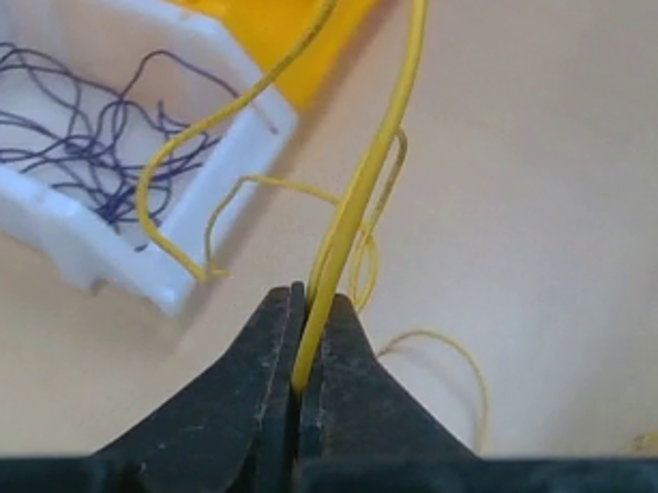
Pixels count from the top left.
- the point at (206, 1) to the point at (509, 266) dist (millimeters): 192
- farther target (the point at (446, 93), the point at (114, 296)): point at (446, 93)
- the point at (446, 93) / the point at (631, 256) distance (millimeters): 134
